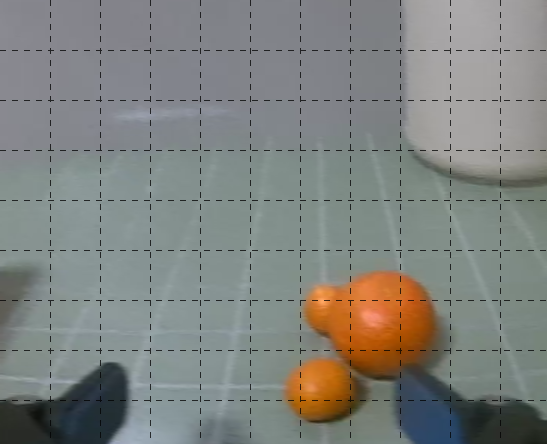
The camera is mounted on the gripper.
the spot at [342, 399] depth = 18.3 cm.
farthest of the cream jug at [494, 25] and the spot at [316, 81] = The spot at [316, 81].
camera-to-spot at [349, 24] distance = 43.3 cm.
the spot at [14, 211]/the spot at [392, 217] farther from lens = The spot at [14, 211].
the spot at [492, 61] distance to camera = 30.6 cm.
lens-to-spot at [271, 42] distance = 44.6 cm.
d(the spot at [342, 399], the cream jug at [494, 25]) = 23.0 cm.
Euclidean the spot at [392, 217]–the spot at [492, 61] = 11.0 cm.
